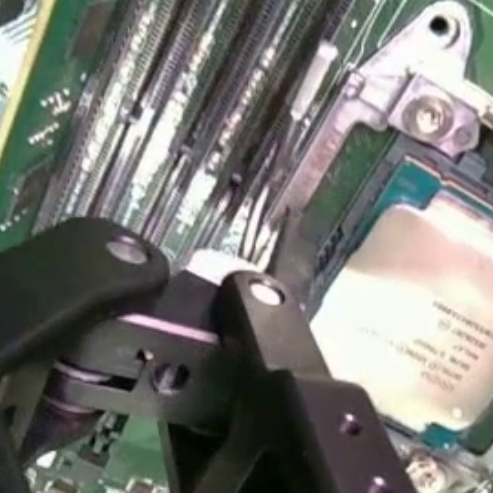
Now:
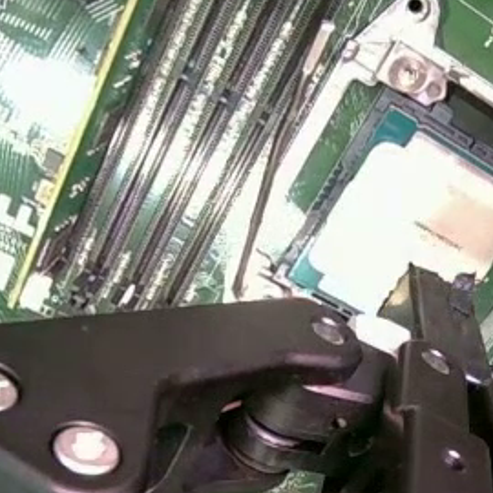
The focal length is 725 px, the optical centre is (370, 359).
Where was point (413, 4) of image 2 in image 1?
[437, 25]
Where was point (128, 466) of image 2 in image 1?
on the gripper
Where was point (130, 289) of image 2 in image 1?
hidden
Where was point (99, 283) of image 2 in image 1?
hidden
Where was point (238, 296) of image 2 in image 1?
hidden
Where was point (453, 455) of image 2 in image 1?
on the gripper
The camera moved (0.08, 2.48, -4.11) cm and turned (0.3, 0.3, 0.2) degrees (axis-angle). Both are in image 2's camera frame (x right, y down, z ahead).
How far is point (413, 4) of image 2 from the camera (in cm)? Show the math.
Match in image 1: (437, 25)
Lens distortion: small
Without the rotation = (437, 25) rotated by (-0.3, -0.3, -0.2) degrees = (432, 30)
Parallax in y = 30 - 4 = 26 px
Pixels from centre = 30 - 359 = -329 px
Depth = (focal length · move down - pixels from centre · move ahead) / parallax = (725 · 2.48 - (-329) · (-4.11)) / 26 = (1798 - 1352.19) / 26 = 445.81 / 26 = 17.1 cm
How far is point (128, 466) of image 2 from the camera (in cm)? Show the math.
Match in image 1: it moves with the camera, so can't triangulate
Depth by eye ≈ 7.0 cm
